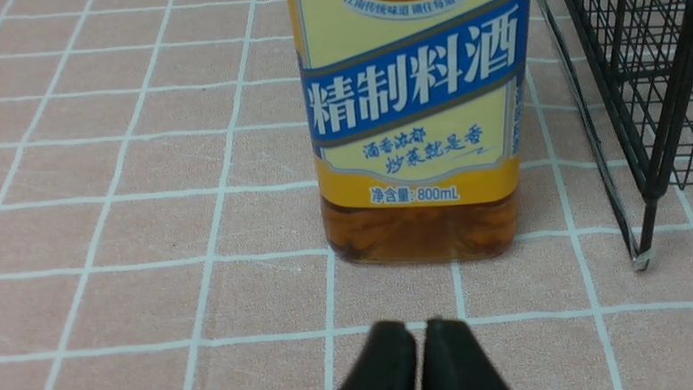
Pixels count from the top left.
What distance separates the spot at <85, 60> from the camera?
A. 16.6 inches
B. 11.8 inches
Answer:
A
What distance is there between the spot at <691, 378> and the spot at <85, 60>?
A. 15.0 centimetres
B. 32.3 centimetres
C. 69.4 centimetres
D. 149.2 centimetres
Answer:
B
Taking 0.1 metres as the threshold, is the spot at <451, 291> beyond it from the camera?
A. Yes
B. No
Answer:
A
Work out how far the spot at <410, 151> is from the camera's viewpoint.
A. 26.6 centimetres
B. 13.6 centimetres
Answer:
A
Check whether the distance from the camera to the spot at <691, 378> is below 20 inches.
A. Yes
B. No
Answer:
A
